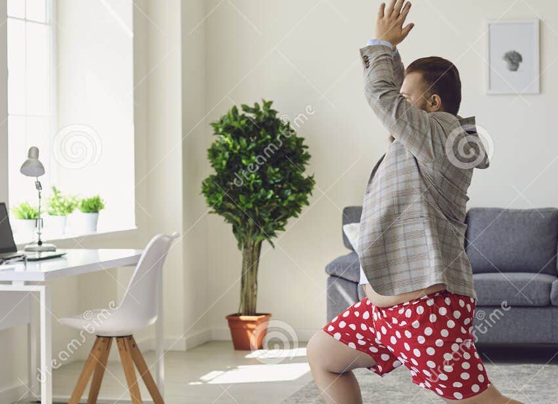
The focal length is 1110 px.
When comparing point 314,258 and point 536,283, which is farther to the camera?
point 314,258

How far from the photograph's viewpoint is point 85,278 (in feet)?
20.8

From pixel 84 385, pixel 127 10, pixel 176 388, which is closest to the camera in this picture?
pixel 84 385

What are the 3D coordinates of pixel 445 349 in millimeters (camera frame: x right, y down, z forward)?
(470, 415, 3095)

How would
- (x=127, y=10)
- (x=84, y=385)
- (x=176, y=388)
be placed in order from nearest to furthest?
(x=84, y=385), (x=176, y=388), (x=127, y=10)

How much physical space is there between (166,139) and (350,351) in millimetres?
3809

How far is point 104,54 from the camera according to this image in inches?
263

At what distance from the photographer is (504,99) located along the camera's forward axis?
689 centimetres

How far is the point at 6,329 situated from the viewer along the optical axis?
5.10 meters

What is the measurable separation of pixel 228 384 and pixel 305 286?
5.51ft

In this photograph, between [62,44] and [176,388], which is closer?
[176,388]

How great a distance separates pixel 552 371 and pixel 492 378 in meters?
0.42

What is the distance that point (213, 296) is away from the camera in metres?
7.34

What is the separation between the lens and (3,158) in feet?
17.0

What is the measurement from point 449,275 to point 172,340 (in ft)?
13.2

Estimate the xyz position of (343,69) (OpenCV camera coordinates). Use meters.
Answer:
(0.41, -0.85, 7.13)

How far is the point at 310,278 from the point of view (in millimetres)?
7199

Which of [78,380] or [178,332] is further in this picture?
[178,332]

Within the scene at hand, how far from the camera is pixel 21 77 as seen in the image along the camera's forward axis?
6.35 m

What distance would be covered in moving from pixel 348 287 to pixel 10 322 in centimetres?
215

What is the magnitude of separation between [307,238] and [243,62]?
1219mm

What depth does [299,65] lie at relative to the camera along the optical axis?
722 cm

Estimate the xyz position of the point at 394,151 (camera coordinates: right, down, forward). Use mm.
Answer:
(331, -145, 3191)
